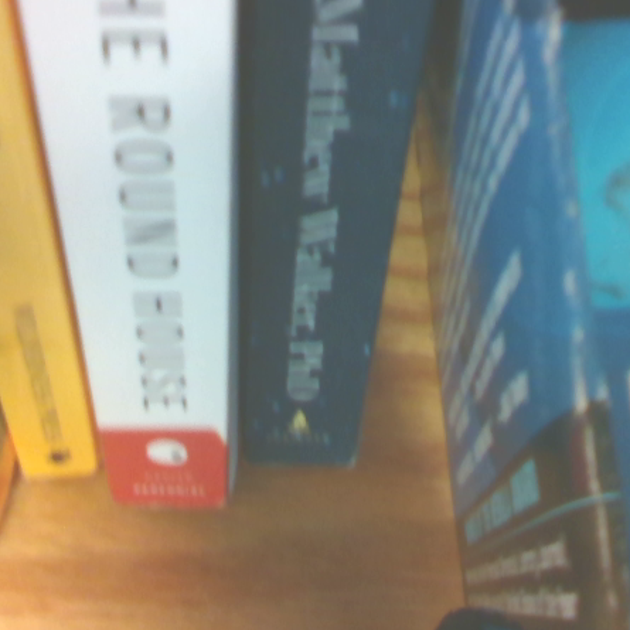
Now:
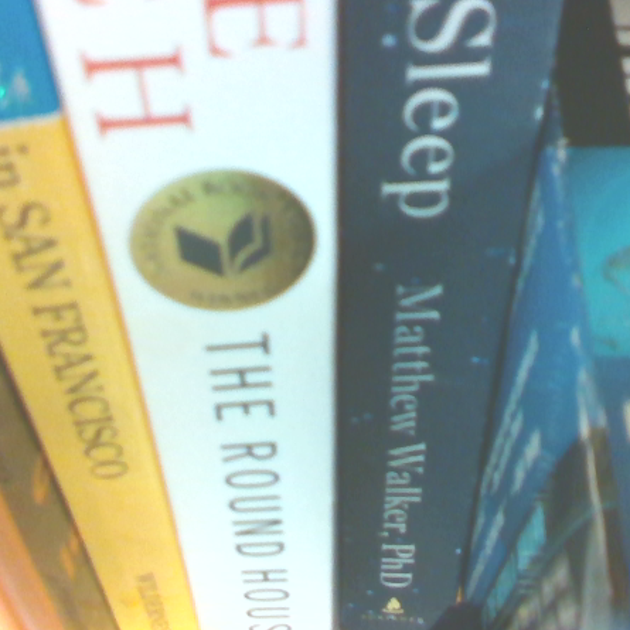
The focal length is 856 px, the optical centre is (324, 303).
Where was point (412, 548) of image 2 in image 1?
[320, 349]
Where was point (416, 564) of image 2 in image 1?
[324, 369]
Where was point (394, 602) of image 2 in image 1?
[300, 417]
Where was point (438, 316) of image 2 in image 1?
[357, 38]
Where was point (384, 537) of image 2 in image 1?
[292, 336]
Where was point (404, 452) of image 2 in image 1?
[315, 222]
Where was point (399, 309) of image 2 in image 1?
[318, 25]
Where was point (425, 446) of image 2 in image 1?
[337, 215]
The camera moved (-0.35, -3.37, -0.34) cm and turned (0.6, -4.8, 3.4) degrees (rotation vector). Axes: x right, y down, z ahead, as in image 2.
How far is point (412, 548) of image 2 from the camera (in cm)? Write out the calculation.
Match in image 1: (320, 349)
Lens distortion: small
With the camera's turn undone = (320, 349) rotated by (-0.6, 4.8, -3.4) degrees = (395, 356)
Shift in y = 356 - 548 = -192 px
Pixels from centre = 356 - 303 = 53 px
Depth = (focal length × move down - pixels from centre × move ahead) / shift = (856 × (-3.37) - 53 × (-0.34)) / (-192) = (-2884.72 - (-18.02)) / (-192) = -2866.7 / (-192) = 14.9 cm
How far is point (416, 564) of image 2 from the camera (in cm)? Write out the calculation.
Match in image 1: (324, 369)
Lens distortion: small
With the camera's turn undone = (324, 369) rotated by (-0.6, 4.8, -3.4) degrees = (400, 376)
Shift in y = 376 - 564 = -188 px
Pixels from centre = 376 - 303 = 73 px
Depth = (focal length × move down - pixels from centre × move ahead) / shift = (856 × (-3.37) - 73 × (-0.34)) / (-188) = (-2884.72 - (-24.82)) / (-188) = -2859.9 / (-188) = 15.2 cm
